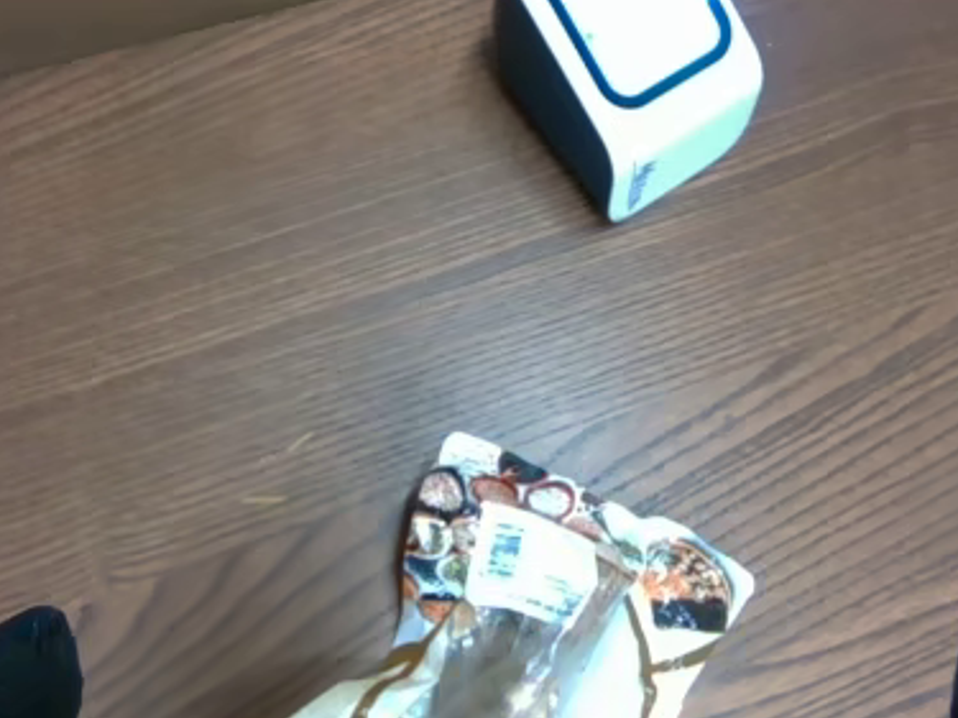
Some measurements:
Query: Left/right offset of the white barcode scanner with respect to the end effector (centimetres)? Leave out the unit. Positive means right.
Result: +5.3
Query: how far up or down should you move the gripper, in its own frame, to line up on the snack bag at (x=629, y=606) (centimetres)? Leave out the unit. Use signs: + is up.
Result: -17.5
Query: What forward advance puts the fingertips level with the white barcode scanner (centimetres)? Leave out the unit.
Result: 30.2
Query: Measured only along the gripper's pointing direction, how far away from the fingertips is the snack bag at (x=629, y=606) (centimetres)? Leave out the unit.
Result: 19.9
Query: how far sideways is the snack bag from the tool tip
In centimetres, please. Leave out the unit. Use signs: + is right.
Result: +5.3
